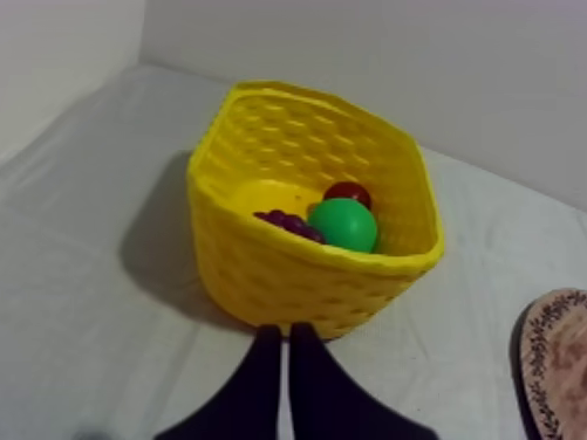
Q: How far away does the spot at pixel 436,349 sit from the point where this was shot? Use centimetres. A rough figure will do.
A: roughly 32 centimetres
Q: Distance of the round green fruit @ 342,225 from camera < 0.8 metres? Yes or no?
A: yes
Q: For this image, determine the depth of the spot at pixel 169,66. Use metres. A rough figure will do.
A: roughly 0.64 metres
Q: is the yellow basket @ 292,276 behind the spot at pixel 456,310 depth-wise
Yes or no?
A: no
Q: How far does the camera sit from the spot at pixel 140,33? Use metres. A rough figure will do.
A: roughly 0.61 metres
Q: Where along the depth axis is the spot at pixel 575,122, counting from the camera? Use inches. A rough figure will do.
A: roughly 22 inches
